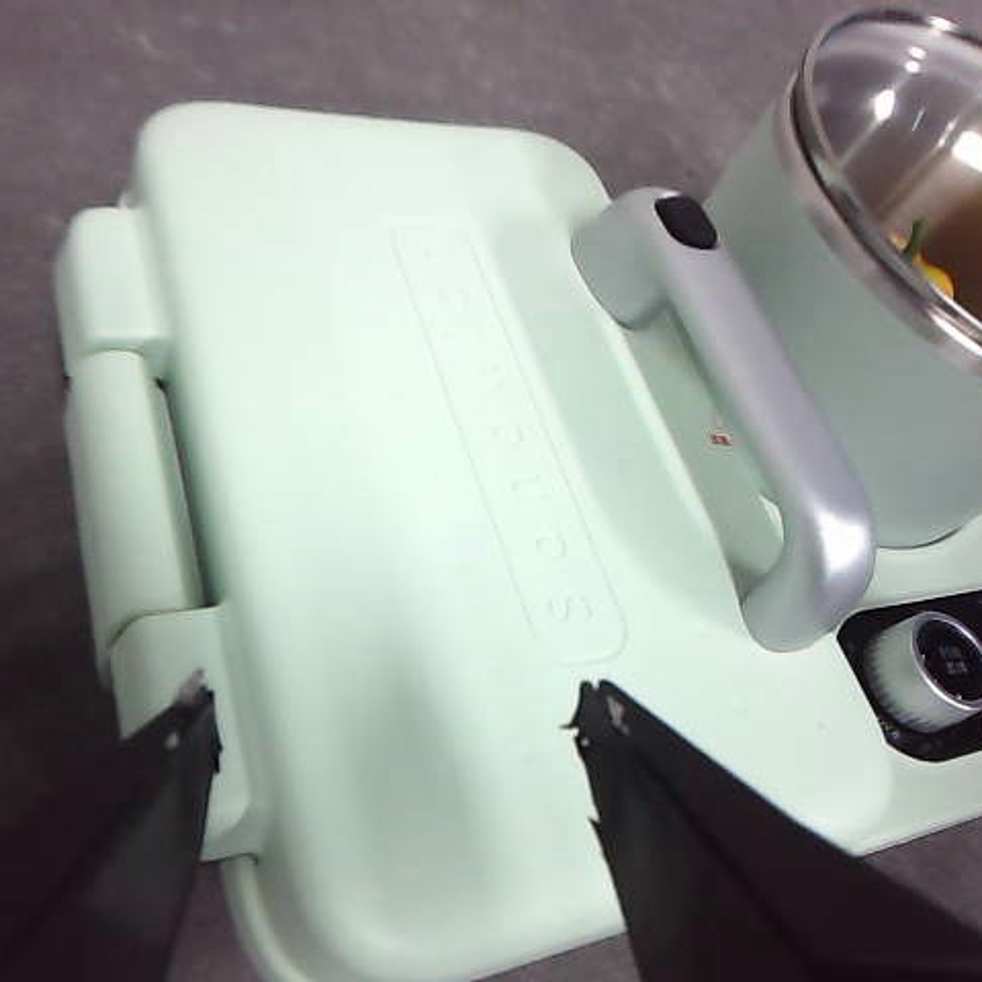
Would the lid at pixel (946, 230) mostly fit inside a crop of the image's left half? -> no
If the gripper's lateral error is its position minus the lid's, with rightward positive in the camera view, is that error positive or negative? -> negative
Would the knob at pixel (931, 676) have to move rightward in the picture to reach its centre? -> no
